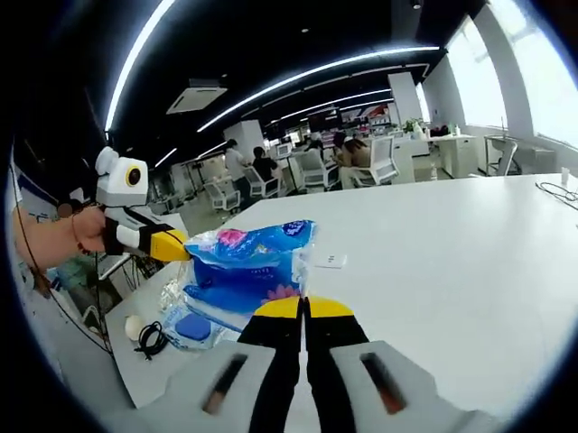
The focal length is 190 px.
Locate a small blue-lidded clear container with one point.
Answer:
(191, 327)

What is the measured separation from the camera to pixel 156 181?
14.806 feet

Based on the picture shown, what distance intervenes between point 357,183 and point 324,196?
1596 millimetres

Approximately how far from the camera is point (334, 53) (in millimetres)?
2883

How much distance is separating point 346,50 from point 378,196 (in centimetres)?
379.2

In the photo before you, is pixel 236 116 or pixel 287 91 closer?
pixel 287 91

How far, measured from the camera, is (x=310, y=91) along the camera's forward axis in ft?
16.049

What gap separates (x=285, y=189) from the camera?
3.578 metres

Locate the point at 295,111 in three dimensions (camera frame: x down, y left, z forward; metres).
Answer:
(-3.079, 0.074, 5.336)

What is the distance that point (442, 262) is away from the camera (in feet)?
1.061

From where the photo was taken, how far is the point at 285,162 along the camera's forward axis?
3.927 metres

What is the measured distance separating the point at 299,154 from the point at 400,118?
3.889m

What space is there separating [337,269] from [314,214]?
0.384m

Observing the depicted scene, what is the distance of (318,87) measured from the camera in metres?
4.736

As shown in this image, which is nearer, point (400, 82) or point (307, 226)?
point (307, 226)

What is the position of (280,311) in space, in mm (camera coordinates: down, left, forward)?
(51, 9, 88)

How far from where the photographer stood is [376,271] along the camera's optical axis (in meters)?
0.386

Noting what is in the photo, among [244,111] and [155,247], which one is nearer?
[155,247]
